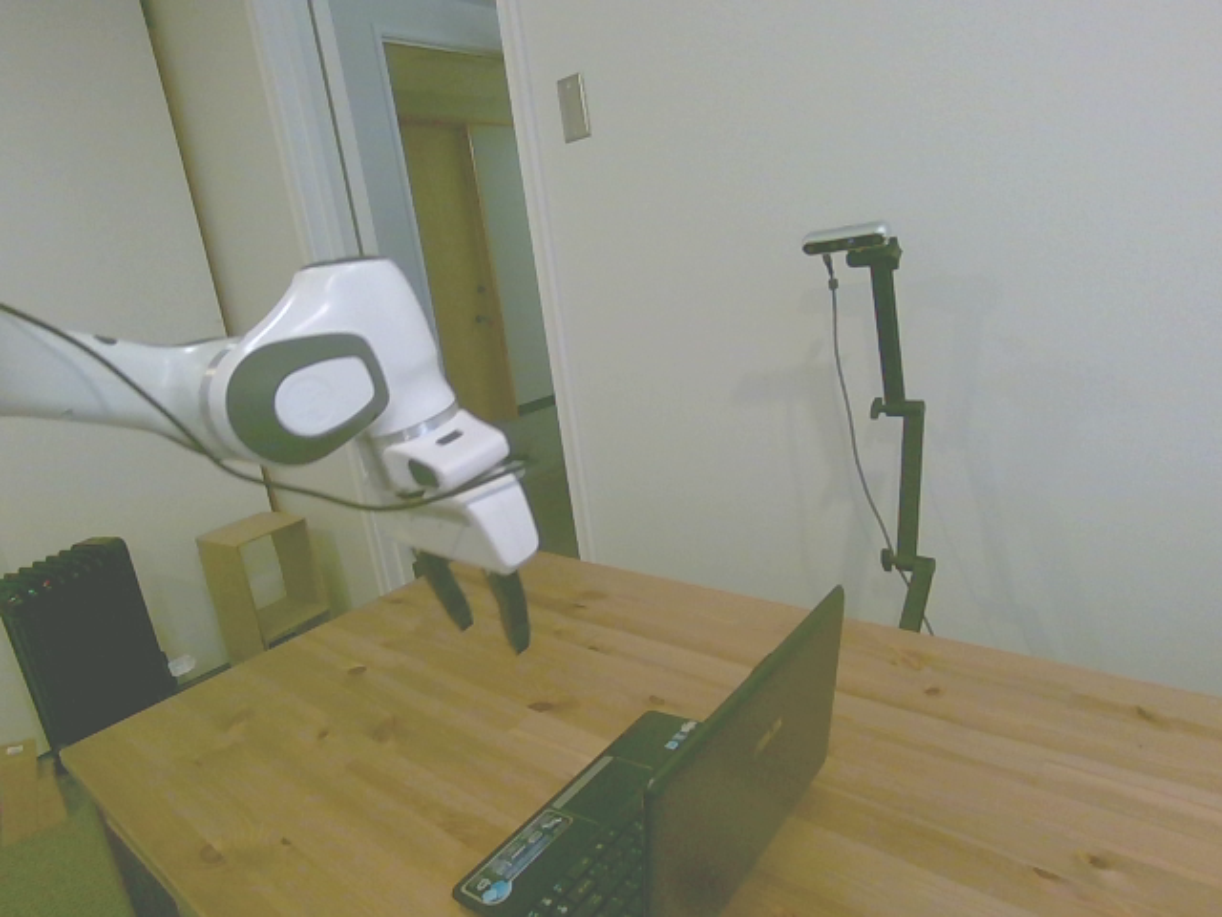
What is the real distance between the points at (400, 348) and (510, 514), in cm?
14.9
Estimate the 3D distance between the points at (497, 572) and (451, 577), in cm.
11.0
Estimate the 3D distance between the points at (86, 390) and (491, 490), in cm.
28.0
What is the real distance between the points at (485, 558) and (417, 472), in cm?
8.7
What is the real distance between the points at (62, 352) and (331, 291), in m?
0.17
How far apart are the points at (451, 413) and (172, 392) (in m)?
0.20
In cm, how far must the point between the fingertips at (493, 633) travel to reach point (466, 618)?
4.0
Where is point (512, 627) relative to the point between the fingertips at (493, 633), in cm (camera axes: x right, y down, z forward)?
2.4, -1.7, -5.1
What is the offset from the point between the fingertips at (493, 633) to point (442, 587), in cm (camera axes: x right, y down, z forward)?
-4.9, -4.1, 0.5
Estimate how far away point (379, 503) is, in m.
0.69
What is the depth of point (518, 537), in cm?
57.7
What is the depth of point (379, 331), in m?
0.55
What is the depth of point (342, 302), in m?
0.53
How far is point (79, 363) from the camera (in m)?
0.50
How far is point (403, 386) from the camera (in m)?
0.57
